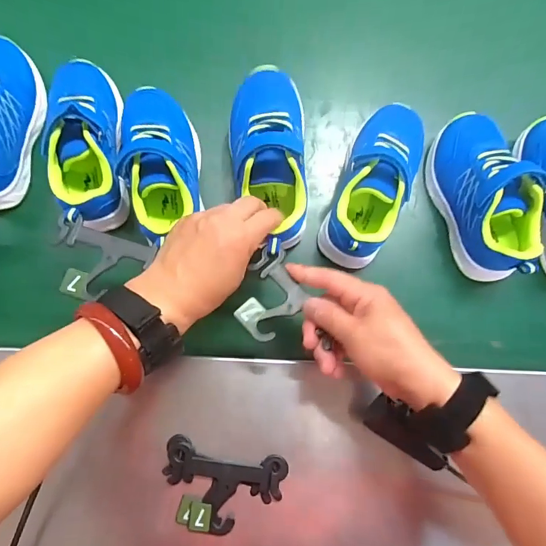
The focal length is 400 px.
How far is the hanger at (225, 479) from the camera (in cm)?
35.7
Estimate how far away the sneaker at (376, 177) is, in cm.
37.9
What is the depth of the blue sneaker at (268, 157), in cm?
37.4
